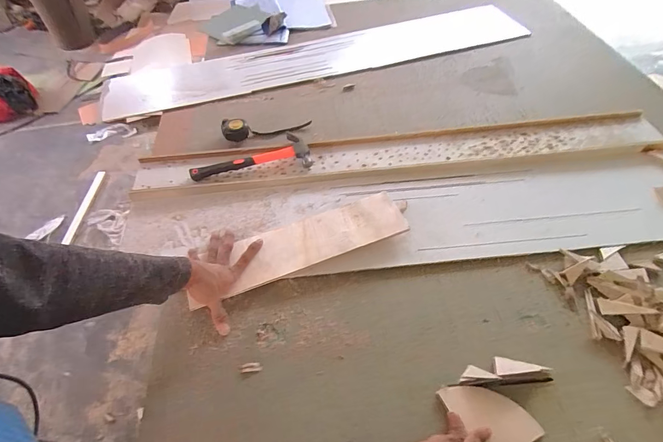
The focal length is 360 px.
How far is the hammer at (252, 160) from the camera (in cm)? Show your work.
Edges: (189, 170), (311, 154)
Real size across the line of sight ≈ 27.6 cm
Apparent size = sqrt((311 - 189)^2 + (170 - 154)^2) = 123 px
Distance from the camera = focal length * real size / apparent size = 360 * 27.6 / 123 = 80.8 cm
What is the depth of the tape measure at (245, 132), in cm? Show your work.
Edges: (220, 125), (310, 125)
Real size across the line of sight ≈ 22.2 cm
Apparent size = 310 - 220 = 90 px
Distance from the camera = focal length * real size / apparent size = 360 * 22.2 / 90 = 88.8 cm
